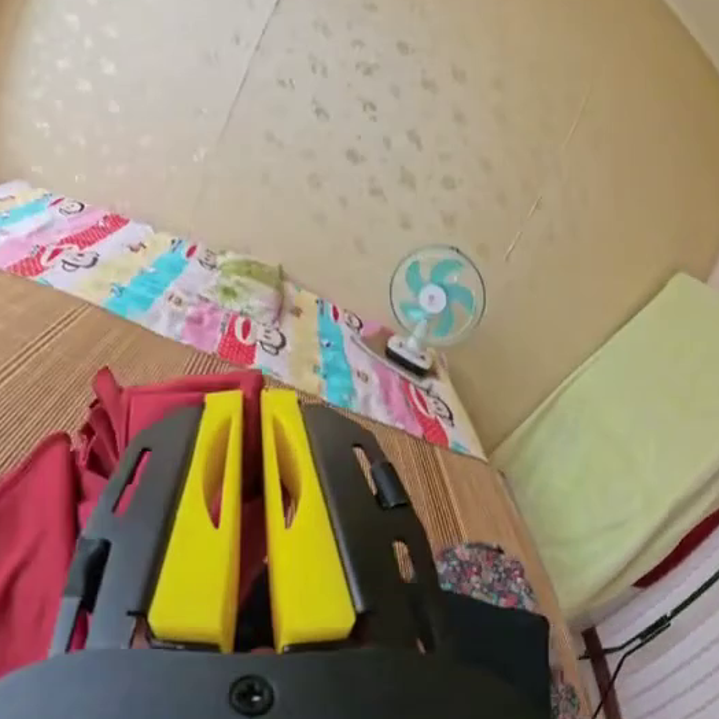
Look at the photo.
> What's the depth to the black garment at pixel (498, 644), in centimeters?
45 cm
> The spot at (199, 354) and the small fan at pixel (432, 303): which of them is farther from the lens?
the small fan at pixel (432, 303)
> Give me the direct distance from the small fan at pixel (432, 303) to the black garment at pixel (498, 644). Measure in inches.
48 in
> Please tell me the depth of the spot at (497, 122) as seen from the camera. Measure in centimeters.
151 cm
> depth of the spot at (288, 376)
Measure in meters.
1.07 m
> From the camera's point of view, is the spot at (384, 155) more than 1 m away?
yes
